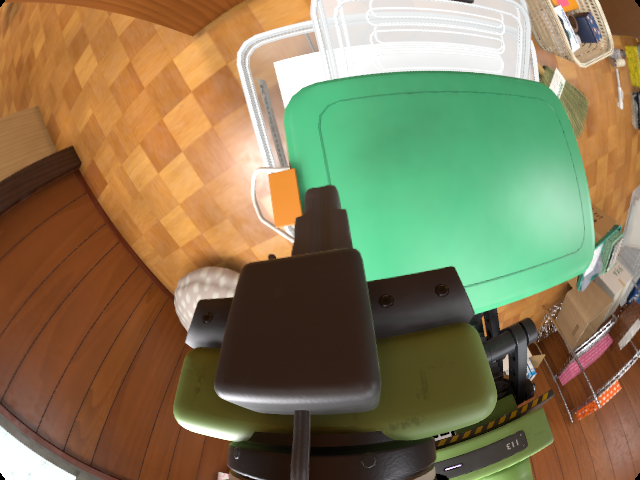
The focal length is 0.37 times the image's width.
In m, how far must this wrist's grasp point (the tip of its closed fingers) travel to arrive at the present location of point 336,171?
0.06

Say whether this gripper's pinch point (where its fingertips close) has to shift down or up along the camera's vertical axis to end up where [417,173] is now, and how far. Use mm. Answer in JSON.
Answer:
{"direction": "up", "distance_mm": 36}

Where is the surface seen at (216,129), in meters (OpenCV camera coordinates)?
(-0.317, -0.339, 0.630)

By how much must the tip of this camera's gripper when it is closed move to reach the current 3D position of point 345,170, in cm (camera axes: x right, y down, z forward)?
(1.9, -3.8, 4.8)

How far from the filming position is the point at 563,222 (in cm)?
17.1

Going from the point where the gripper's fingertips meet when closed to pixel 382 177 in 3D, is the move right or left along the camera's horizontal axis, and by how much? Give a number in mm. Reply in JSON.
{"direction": "right", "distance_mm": 52}

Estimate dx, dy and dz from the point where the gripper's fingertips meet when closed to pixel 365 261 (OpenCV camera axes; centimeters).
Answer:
(3.6, 4.2, 4.6)

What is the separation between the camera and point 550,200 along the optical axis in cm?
17.4

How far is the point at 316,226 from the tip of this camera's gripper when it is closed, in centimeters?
4.3

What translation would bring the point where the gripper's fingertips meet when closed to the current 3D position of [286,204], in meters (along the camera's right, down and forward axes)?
(-0.032, -0.007, 0.049)

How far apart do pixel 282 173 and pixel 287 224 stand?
0.05 m

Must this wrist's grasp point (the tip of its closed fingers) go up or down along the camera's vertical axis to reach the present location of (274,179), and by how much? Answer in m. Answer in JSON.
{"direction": "up", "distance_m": 0.031}

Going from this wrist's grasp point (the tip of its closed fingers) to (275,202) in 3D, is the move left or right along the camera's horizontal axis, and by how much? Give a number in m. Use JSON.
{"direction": "left", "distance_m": 0.042}

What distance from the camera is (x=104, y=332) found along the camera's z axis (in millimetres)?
606

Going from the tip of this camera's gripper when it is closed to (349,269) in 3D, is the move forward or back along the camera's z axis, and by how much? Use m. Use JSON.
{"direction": "back", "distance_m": 0.105}

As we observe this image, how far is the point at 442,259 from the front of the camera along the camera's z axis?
0.19 meters

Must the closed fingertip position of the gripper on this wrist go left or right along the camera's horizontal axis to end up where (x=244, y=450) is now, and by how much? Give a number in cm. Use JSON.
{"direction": "left", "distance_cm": 2.1}

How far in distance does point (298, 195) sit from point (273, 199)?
2.3 centimetres

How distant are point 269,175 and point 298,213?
45 mm

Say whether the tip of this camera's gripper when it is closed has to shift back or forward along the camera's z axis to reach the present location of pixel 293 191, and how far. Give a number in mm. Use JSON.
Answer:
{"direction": "forward", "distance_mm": 48}
